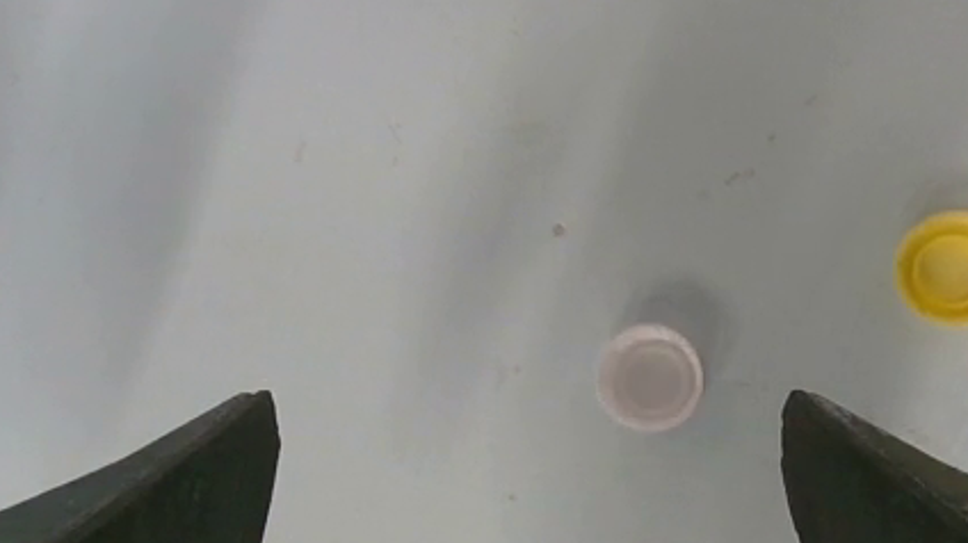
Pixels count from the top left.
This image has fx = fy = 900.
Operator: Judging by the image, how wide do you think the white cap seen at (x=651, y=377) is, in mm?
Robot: 32 mm.
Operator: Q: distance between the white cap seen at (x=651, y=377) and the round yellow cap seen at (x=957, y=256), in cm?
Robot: 9.3 cm.
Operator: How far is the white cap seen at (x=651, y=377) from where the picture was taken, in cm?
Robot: 27.5 cm.
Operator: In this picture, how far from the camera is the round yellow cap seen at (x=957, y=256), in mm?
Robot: 243 mm.
